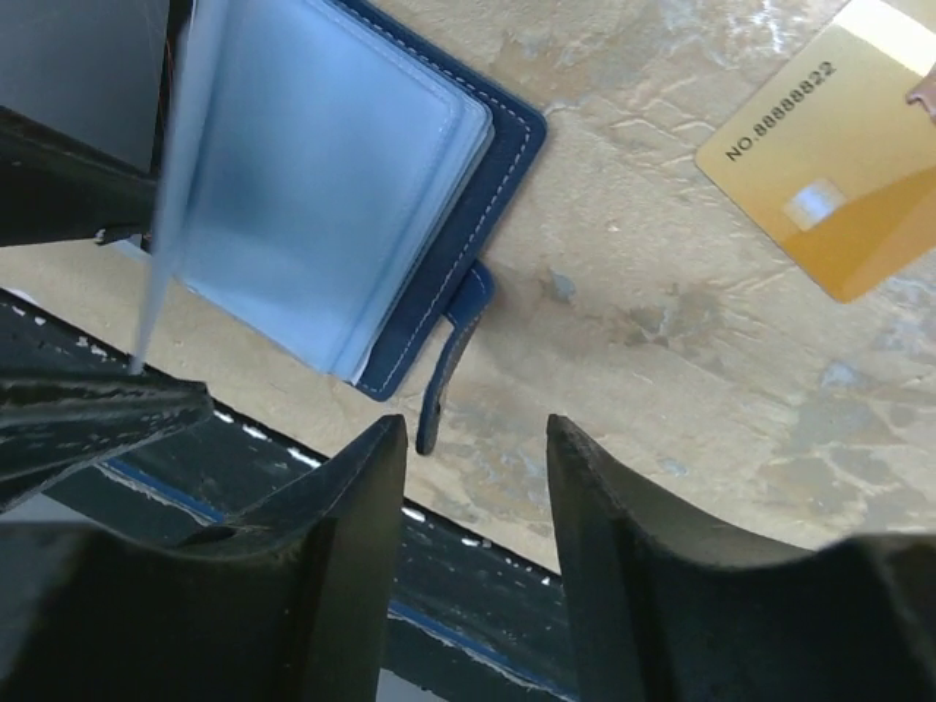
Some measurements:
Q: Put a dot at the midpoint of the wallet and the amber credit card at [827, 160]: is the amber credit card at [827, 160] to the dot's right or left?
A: right
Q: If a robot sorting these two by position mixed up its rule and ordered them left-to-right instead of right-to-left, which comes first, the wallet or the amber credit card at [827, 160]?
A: the wallet
